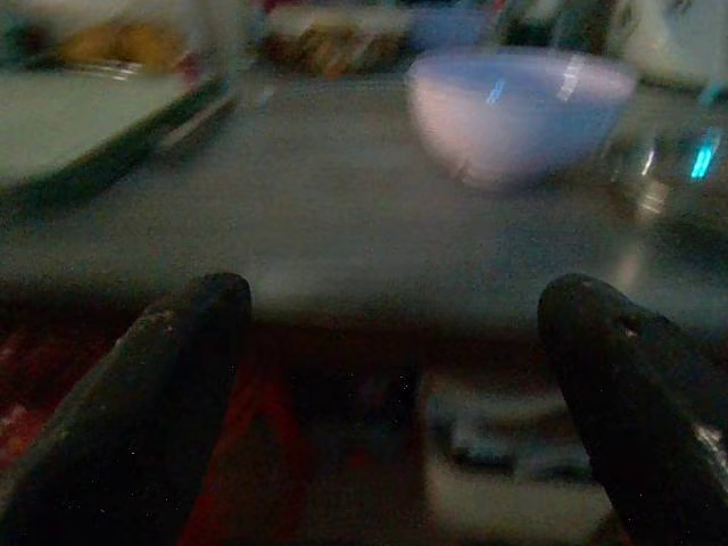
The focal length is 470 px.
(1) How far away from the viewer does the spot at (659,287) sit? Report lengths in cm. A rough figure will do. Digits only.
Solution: 21
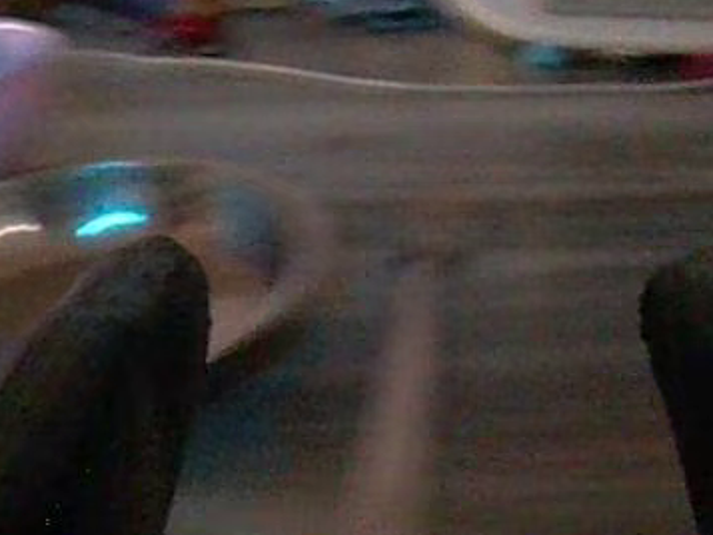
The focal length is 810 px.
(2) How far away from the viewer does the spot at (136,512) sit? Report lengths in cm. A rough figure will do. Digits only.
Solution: 8
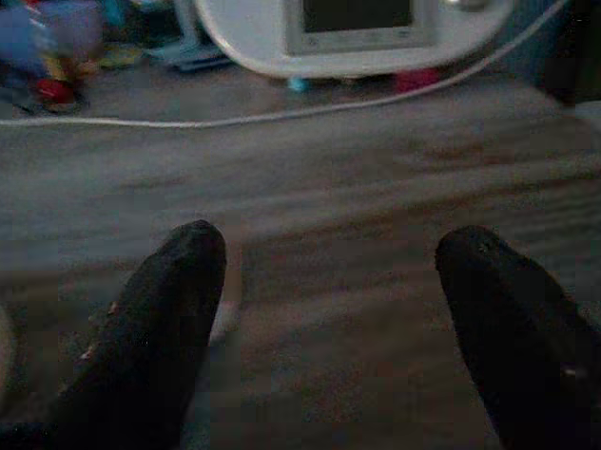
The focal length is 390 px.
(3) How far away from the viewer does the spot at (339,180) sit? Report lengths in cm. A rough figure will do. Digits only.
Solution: 21
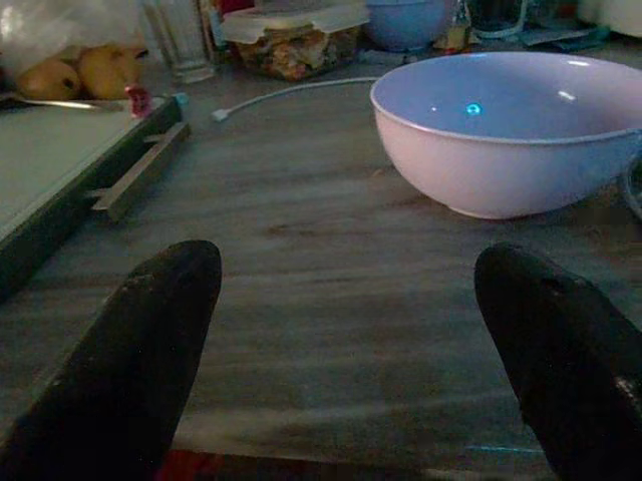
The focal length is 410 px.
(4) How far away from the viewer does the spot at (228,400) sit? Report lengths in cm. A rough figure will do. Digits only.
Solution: 15
